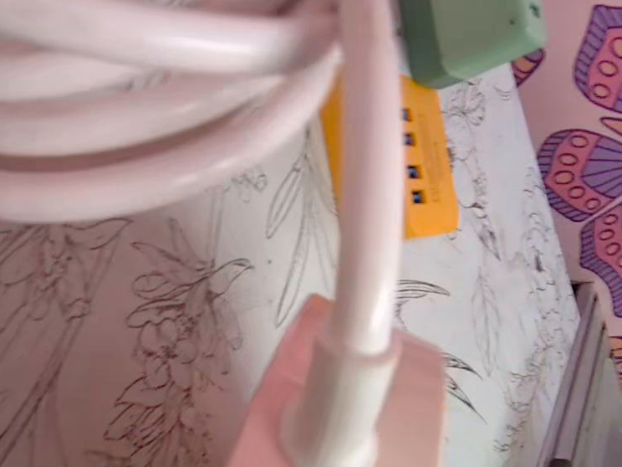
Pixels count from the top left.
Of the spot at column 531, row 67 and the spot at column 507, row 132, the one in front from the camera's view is the spot at column 507, row 132.
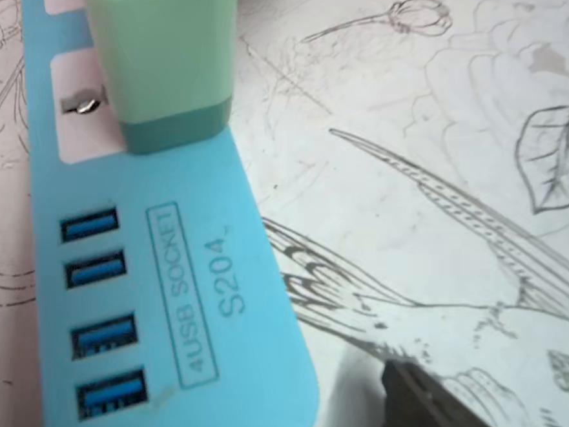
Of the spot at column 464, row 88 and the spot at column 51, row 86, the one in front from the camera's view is the spot at column 51, row 86.
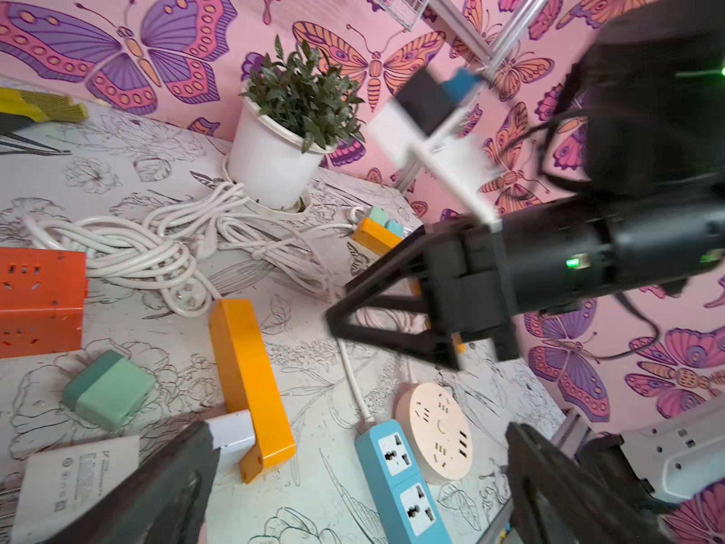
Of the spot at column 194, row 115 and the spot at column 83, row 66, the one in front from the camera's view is the spot at column 83, row 66.
